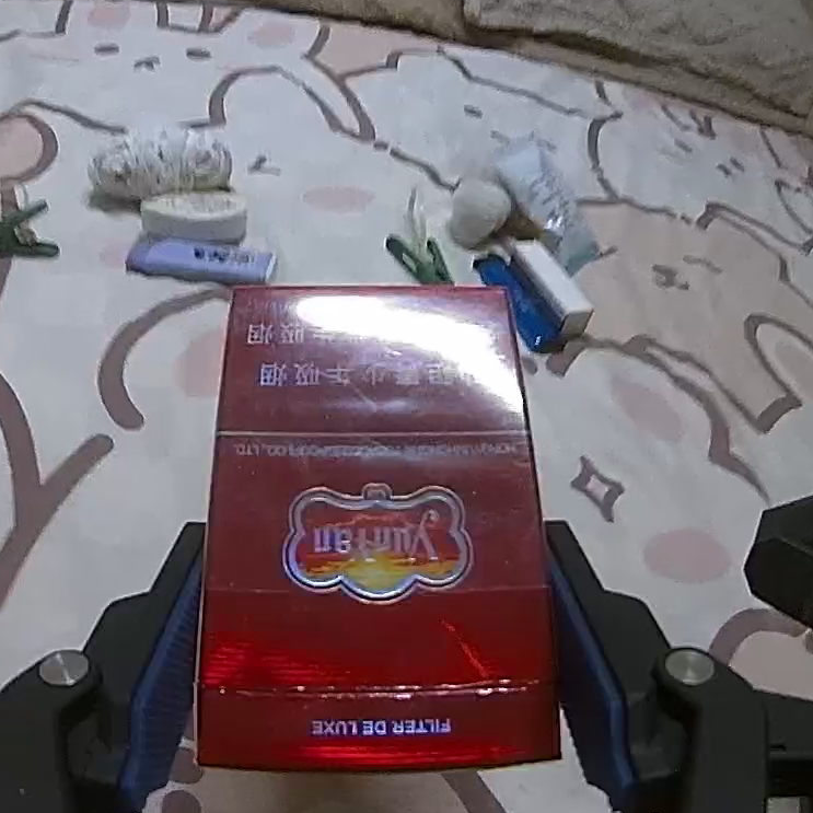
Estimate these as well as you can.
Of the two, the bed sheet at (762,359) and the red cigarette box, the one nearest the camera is the red cigarette box.
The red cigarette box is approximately 5.4 cm in width.
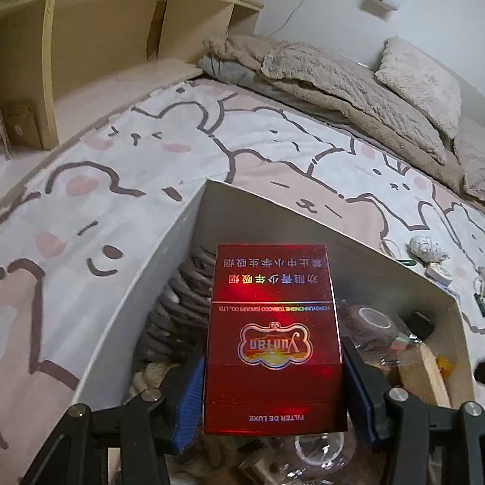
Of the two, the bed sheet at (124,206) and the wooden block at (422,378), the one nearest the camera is the wooden block.
